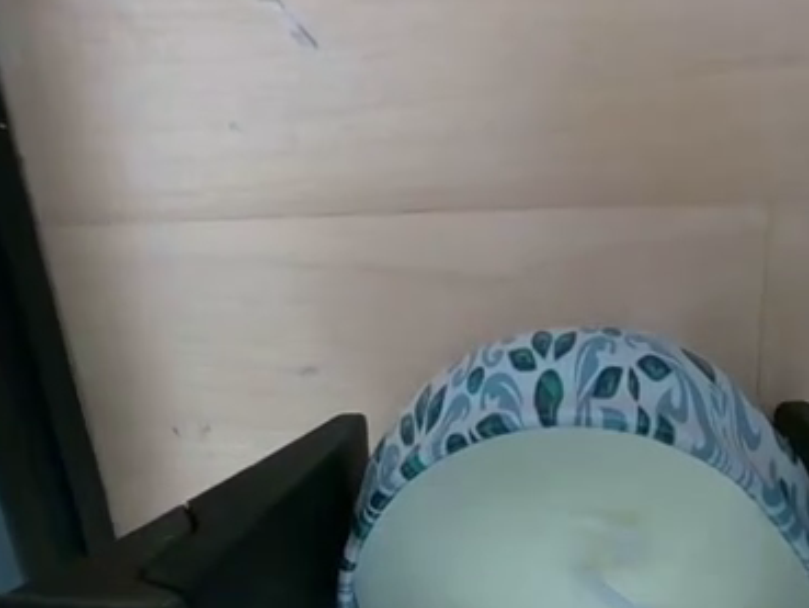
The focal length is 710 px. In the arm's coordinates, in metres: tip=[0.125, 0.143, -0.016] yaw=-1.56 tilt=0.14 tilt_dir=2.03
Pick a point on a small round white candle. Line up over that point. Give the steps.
Small round white candle: pixel (577, 573)
Spot straight below the gripper: (568, 433)
Error right in the picture ≈ 0.002 m
Error up in the picture ≈ -0.003 m
Picture right, in the arm's axes = (cos(yaw), sin(yaw)) = (cos(-1.56), sin(-1.56)) = (0.011, -1.000)
Picture up, in the arm's axes = (-sin(yaw), cos(yaw)) = (1.000, 0.011)
Move = error right × picture right + error up × picture up = 0.002 × (0.011, -1.000) + (-0.003) × (1.000, 0.011) = (-0.003, -0.002) m
Target = tip + move = (0.125, 0.143) + (-0.003, -0.002) = (0.122, 0.141) m
Length of the move = √((-0.003)² + (-0.002)²) = 0.004 m
Already lined up (within 0.02 m)? 0.004 < 0.02, so yes
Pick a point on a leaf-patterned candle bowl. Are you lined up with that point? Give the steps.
Leaf-patterned candle bowl: pixel (612, 380)
Spot straight below the gripper: (568, 433)
Error right in the picture ≈ 0.004 m
Error up in the picture ≈ 0.022 m
Picture right, in the arm's axes = (cos(yaw), sin(yaw)) = (cos(-1.56), sin(-1.56)) = (0.011, -1.000)
Picture up, in the arm's axes = (-sin(yaw), cos(yaw)) = (1.000, 0.011)
Move = error right × picture right + error up × picture up = 0.004 × (0.011, -1.000) + 0.022 × (1.000, 0.011) = (0.022, -0.004) m
Target = tip + move = (0.125, 0.143) + (0.022, -0.004) = (0.147, 0.139) m
Length of the move = √(0.022² + (-0.004)²) = 0.022 m
Lined up (within 0.02 m)? 0.022 ≥ 0.02, so no
